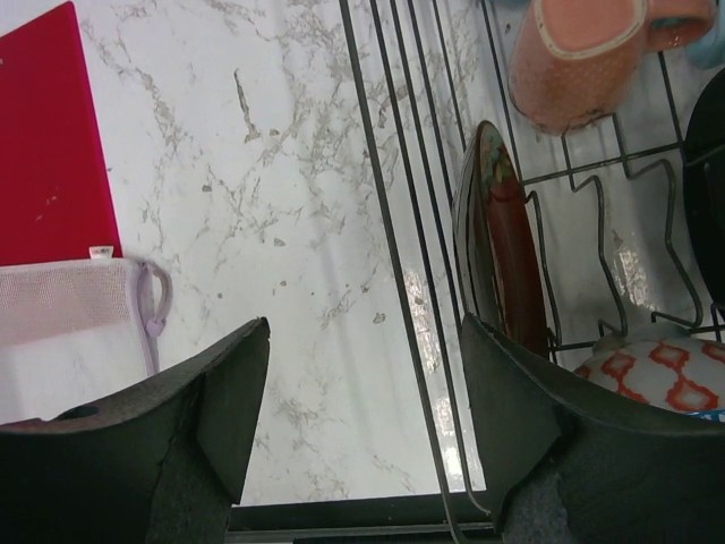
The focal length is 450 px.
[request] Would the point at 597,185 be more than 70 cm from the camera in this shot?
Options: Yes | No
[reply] No
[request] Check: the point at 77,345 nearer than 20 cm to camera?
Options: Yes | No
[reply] No
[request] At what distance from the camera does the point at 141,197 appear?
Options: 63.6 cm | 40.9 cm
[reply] 40.9 cm
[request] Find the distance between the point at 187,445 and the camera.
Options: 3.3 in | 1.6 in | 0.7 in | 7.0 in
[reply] 3.3 in
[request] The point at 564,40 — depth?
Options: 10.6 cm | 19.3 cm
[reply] 19.3 cm
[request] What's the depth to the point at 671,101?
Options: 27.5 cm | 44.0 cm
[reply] 27.5 cm
